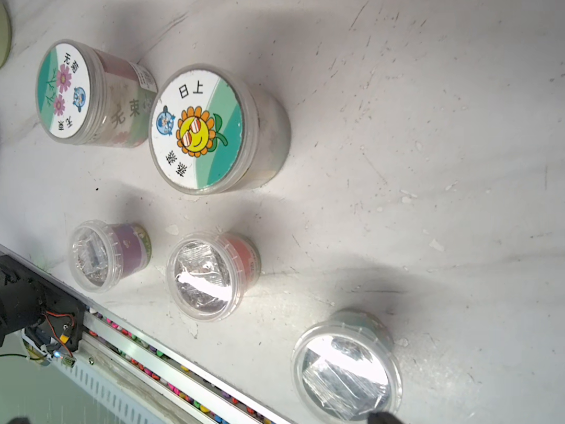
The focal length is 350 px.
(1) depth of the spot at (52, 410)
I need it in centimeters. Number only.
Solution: 46.8
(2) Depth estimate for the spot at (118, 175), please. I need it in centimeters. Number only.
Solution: 37.8
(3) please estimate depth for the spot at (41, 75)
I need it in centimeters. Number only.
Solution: 29.1
